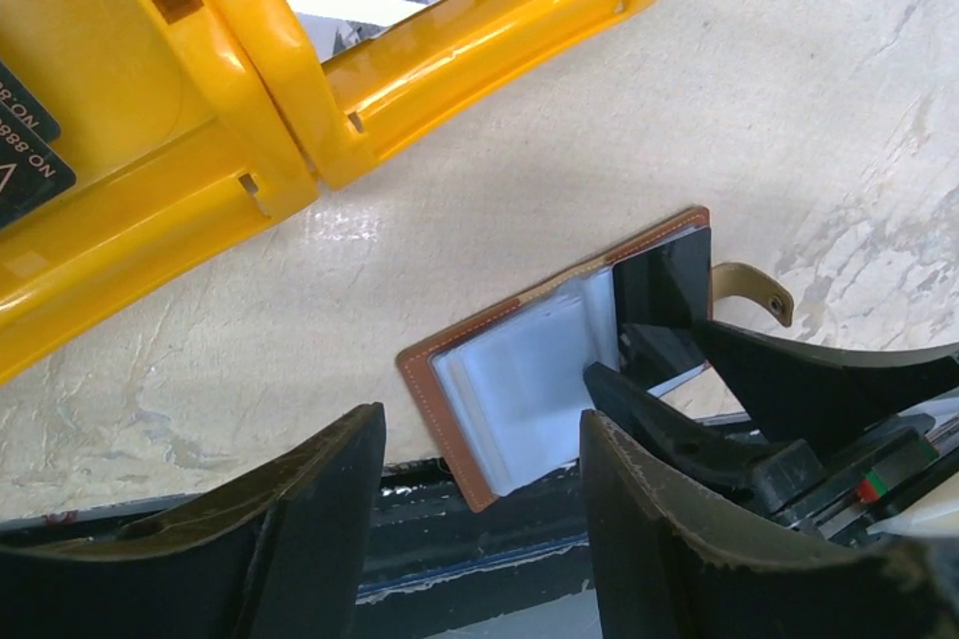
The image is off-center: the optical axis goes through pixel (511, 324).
Report x, y, z in meters for the wallet, relative to the camera, with axes x forward, y right, z down. [0.246, -0.008, 0.021]
